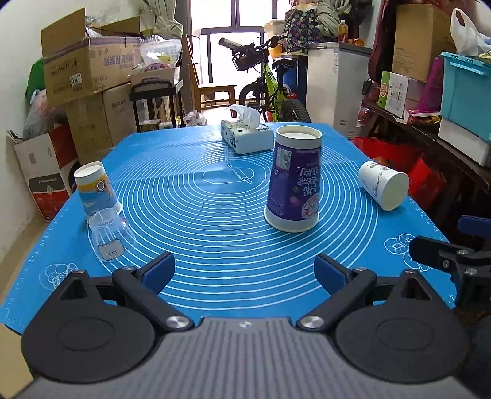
Q1. If the wrist camera rolled 180 degrees about its lens axis, on which side of the white paper cup at (x=384, y=185) would the tall purple paper cup at (x=294, y=178) appear, right or left?
A1. right

Q2. If I push the white paper cup at (x=384, y=185) from its left side, will it move away from the centre or toward the centre of the photo?
A2. away from the centre

